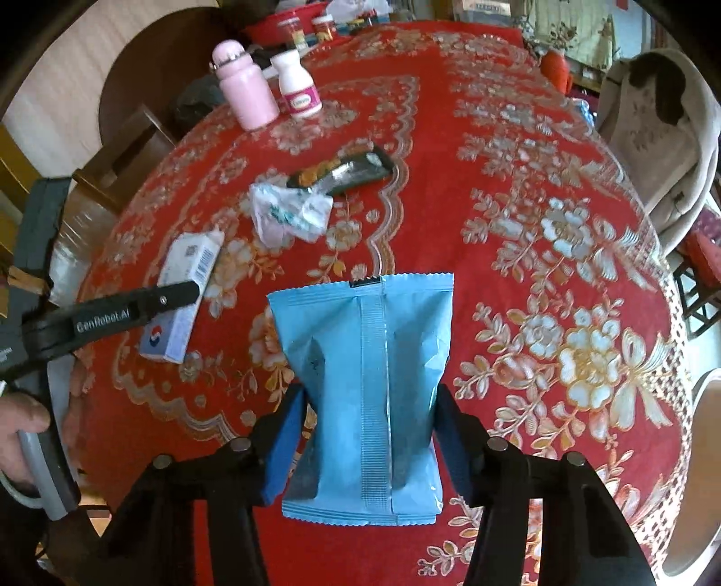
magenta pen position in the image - Not in frame
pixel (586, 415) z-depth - 4 inches
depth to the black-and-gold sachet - 8 inches
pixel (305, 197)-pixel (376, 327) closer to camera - Pixel (376, 327)
